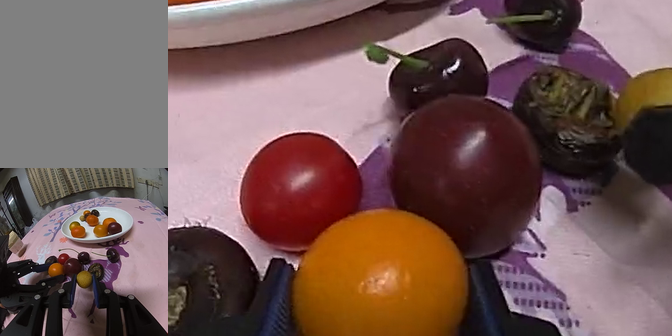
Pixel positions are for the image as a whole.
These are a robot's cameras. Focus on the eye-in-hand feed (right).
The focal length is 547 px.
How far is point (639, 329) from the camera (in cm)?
12.7
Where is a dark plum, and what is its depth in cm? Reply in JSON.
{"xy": [466, 175], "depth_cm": 12.3}
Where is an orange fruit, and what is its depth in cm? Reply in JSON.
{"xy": [379, 294], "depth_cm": 10.3}
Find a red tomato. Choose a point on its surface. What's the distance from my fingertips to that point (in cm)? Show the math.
Where the fingertips would meet: at (376, 283), depth ~ 13.1 cm
Red tomato: at (299, 190), depth ~ 12.9 cm
Forward = object depth - fingertip depth = 12.9 - 13.1 = -0.2 cm
Right of the fingertips ~ -1.8 cm
Down from the fingertips ~ -2.3 cm
Distance = sqrt(forward**2 + right**2 + down**2) = sqrt((-0.2)**2 + (-1.8)**2 + (-2.3)**2) = 2.9 cm
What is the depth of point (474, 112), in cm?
12.9
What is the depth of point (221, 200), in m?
0.151
